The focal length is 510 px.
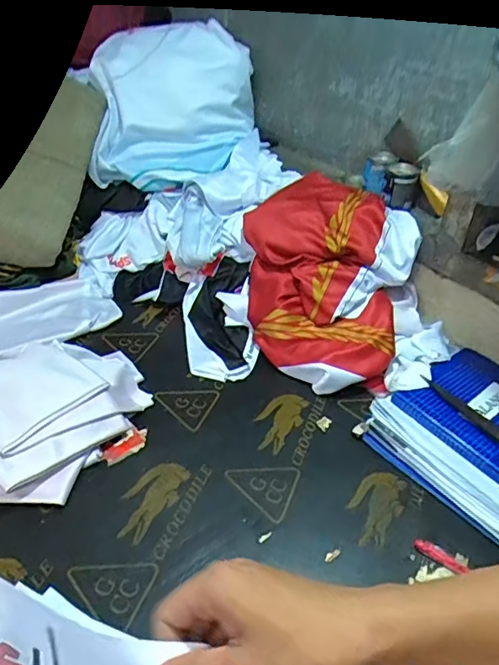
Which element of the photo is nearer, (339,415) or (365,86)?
(339,415)

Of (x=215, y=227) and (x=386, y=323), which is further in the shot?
(x=215, y=227)

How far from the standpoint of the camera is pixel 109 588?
1.640 ft

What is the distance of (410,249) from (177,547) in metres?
0.516

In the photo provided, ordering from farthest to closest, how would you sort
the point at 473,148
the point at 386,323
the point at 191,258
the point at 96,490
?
1. the point at 191,258
2. the point at 386,323
3. the point at 473,148
4. the point at 96,490

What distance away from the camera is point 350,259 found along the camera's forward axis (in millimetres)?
754

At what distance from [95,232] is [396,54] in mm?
572

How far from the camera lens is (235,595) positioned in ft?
0.971

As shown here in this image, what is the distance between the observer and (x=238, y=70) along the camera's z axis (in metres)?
0.907

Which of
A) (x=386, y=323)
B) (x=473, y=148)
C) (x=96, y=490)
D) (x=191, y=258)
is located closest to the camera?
(x=96, y=490)

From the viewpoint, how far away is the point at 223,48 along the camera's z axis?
87.4 cm

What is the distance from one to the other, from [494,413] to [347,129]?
19.81 inches

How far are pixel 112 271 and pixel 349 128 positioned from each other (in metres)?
0.478

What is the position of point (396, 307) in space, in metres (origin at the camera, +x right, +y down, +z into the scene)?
(0.227, -0.038, 0.783)

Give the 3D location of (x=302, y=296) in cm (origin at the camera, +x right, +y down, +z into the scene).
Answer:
(7.9, -5.4, 76.4)

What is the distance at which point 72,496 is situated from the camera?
57.6cm

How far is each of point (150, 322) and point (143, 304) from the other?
41mm

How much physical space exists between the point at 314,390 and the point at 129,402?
25.9 centimetres

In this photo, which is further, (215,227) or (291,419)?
(215,227)

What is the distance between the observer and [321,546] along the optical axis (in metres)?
0.543

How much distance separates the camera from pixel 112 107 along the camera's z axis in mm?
919

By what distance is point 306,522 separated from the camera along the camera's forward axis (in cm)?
56.4

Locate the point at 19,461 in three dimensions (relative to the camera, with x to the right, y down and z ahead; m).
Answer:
(-0.257, 0.144, 0.567)
